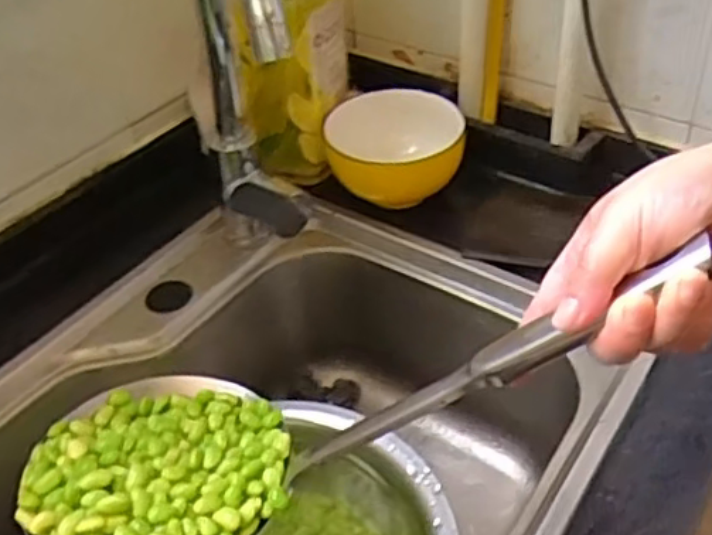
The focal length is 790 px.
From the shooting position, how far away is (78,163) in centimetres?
77.4

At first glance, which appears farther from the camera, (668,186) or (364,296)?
(364,296)

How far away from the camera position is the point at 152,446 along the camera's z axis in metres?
0.466

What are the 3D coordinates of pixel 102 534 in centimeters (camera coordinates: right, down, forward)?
(-12.6, 13.3, 41.5)

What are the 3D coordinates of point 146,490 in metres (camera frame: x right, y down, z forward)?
(-0.110, 0.118, 0.436)

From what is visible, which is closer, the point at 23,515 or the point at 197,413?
the point at 23,515

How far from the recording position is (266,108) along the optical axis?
782mm

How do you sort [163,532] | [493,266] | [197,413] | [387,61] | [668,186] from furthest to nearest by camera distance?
[387,61] > [493,266] > [197,413] > [163,532] > [668,186]

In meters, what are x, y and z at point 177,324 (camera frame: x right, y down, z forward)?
(-0.151, 0.048, 0.691)

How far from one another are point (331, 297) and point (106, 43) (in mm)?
331

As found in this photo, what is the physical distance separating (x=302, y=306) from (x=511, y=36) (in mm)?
345

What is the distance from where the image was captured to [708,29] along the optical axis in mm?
647

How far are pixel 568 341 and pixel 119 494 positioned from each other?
0.249 m

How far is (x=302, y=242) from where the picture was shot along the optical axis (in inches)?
30.00

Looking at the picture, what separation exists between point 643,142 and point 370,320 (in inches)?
12.63

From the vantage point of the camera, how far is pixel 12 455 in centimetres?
71.5

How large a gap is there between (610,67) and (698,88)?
85 millimetres

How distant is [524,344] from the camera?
14.27 inches

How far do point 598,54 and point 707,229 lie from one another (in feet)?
1.494

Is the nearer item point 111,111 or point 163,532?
point 163,532

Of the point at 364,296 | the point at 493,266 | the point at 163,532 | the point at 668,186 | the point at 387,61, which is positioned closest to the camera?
the point at 668,186

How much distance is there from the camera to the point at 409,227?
0.759 meters

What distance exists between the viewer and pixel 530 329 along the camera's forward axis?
36.6cm
